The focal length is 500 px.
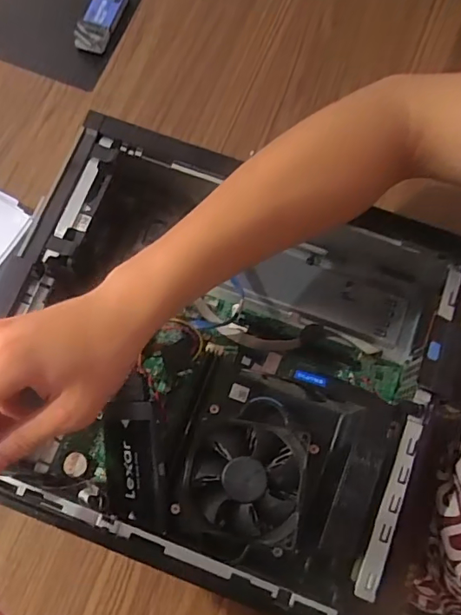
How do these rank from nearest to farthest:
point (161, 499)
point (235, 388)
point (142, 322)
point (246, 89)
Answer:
point (142, 322), point (161, 499), point (235, 388), point (246, 89)

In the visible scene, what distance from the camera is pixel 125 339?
284 millimetres

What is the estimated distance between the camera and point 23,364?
0.825 feet

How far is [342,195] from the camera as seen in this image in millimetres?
346

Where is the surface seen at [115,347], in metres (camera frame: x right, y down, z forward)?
(-0.065, 0.023, 0.279)

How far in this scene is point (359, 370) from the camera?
440mm

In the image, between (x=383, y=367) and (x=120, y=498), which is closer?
(x=120, y=498)

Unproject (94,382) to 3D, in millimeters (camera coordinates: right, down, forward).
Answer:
(-76, 42, 270)

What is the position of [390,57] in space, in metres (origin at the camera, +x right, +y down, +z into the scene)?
(0.177, -0.275, 0.621)

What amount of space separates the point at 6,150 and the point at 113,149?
0.545 ft

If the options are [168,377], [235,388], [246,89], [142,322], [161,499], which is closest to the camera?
[142,322]

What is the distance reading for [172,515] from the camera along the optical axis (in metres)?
0.336

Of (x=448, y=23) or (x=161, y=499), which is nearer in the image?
(x=161, y=499)

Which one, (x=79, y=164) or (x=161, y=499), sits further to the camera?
(x=79, y=164)

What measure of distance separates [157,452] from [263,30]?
47.2cm

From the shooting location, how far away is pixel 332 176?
33.6cm

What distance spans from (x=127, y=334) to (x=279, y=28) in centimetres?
44.8

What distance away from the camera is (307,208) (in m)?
0.337

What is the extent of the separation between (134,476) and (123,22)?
47.6 centimetres

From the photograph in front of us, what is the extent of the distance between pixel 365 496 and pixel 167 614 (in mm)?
190

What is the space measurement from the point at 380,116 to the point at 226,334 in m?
0.193

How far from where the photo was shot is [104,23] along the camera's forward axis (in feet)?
1.801

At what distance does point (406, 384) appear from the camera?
421 mm
